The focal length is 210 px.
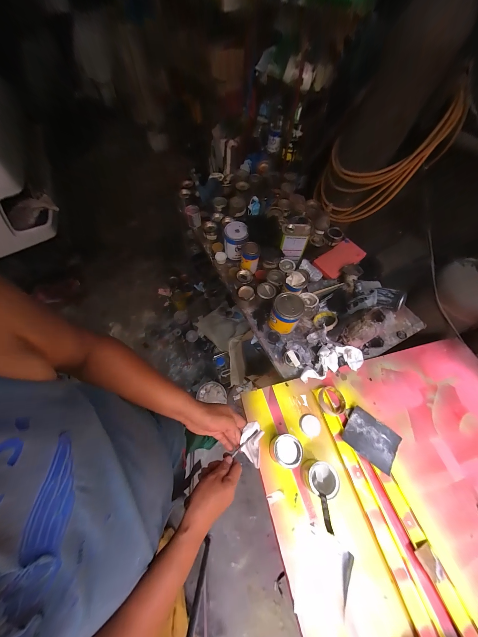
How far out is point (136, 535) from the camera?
26.3 centimetres

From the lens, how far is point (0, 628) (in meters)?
0.151

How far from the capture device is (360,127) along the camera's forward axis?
0.834 m

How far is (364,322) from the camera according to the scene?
629mm

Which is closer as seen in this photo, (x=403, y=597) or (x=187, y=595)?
(x=403, y=597)

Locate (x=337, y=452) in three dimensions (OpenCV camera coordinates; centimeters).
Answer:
(27.3, 37.1, 57.9)

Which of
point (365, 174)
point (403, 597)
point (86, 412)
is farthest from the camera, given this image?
point (365, 174)

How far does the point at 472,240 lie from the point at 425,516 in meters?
1.062

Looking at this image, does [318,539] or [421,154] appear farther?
[421,154]

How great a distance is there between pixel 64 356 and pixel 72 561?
22.2 centimetres

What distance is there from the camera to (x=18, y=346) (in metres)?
0.195

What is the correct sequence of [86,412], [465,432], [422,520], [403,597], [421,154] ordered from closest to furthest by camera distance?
[86,412] → [403,597] → [422,520] → [465,432] → [421,154]

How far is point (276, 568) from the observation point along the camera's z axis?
0.989 m

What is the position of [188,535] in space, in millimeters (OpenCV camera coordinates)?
(-80, 344, 331)

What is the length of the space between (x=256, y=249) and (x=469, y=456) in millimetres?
920

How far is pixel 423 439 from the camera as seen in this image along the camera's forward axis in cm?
61.1

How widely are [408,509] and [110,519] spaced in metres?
0.686

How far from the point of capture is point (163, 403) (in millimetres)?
407

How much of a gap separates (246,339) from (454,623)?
0.948 m

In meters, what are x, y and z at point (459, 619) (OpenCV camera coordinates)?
(0.457, 0.626, 0.433)

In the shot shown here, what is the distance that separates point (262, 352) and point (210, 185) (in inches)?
36.82

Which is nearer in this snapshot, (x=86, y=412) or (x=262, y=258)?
(x=86, y=412)

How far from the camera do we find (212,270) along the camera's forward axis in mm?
1875
